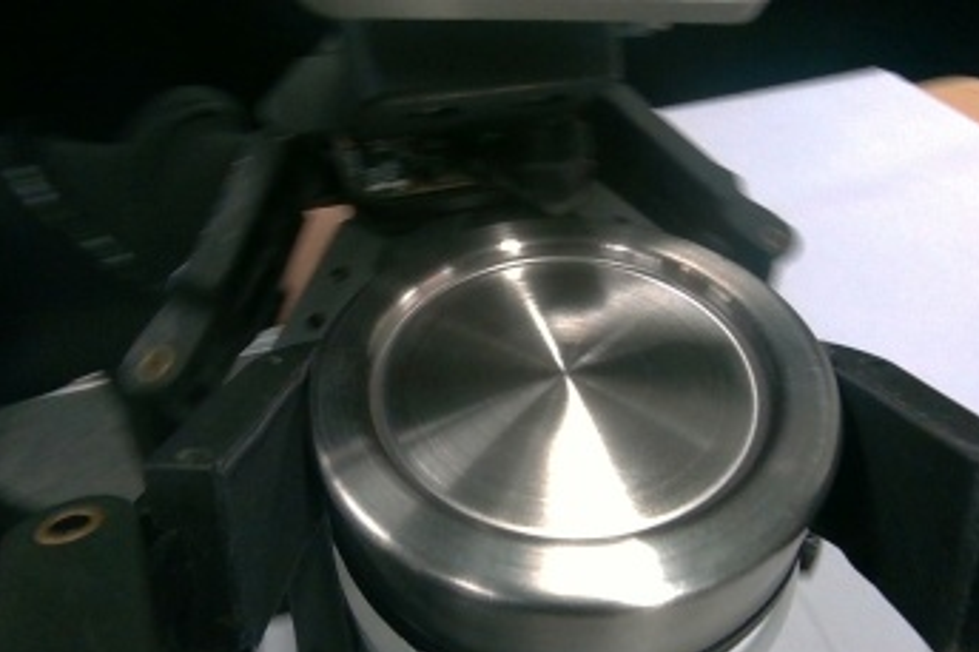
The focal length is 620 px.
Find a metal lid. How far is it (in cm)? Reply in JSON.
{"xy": [576, 397], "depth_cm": 7.6}
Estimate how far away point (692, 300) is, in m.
0.085
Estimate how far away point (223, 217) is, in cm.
11.2
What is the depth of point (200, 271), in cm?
10.9
